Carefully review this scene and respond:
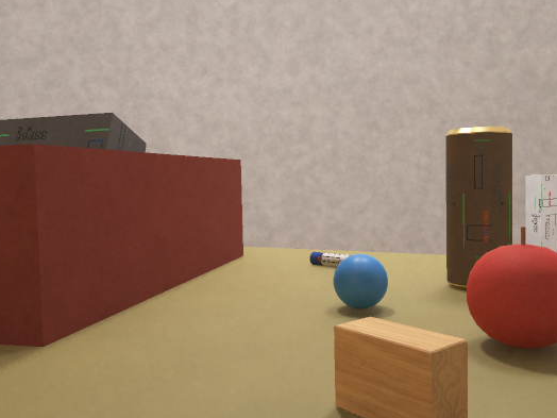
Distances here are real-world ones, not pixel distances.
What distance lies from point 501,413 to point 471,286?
0.10 meters

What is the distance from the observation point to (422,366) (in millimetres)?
199

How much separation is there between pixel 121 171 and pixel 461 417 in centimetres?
30.3

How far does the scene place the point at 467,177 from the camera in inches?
17.72

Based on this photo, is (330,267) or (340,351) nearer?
(340,351)

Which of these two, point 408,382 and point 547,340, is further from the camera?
point 547,340

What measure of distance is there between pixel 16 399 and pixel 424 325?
236mm

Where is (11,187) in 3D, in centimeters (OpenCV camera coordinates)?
(-15.8, -1.3, 33.5)

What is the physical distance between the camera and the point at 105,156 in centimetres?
40.3

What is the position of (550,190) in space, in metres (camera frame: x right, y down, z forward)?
(0.728, -0.048, 1.485)

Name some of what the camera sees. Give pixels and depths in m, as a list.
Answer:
- can (476, 197): 0.447 m
- block (402, 378): 0.207 m
- battery (326, 258): 0.597 m
- ball (360, 281): 0.390 m

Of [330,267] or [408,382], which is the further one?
[330,267]

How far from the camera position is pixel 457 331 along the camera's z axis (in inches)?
13.55

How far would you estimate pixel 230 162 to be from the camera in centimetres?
65.8

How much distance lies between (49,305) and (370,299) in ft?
0.69

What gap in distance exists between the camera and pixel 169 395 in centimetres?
25.6

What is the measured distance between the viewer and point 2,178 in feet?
1.10

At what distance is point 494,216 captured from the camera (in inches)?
17.57
